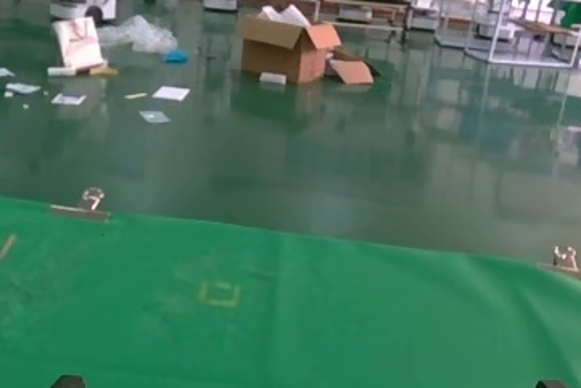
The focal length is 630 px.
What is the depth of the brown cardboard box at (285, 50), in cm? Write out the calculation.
True span ≈ 56.6 cm
Endpoints: (244, 45), (325, 55)
Apparent span = √((325 - 244)² + (55 - 45)²) = 82 px
Distance = focal length × true span / apparent span = 630 × 56.6 / 82 = 434.9 cm
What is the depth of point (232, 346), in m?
0.556
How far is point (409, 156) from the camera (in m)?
3.573
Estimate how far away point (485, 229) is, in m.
2.881
